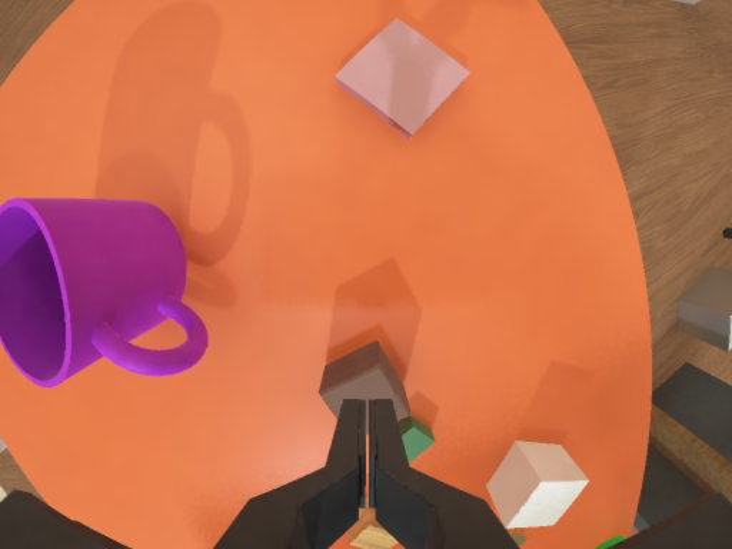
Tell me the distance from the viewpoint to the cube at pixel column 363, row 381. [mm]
136 mm
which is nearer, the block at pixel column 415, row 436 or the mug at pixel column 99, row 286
the mug
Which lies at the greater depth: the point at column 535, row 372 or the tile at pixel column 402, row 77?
the point at column 535, row 372
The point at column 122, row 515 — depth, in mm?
199 mm
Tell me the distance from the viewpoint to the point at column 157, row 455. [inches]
7.1 in
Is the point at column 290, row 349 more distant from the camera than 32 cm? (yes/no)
no
